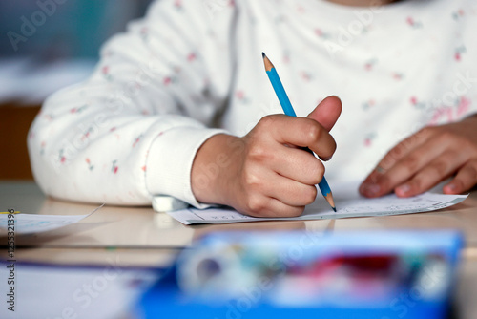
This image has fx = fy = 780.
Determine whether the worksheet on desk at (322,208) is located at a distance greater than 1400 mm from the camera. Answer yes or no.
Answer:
no
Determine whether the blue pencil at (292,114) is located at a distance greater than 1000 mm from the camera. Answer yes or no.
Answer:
no
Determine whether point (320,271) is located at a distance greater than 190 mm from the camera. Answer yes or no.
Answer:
yes
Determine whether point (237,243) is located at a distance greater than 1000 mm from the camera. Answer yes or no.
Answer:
no
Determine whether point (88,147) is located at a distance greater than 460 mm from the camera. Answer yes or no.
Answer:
yes
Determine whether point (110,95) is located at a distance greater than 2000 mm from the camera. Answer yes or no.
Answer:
no
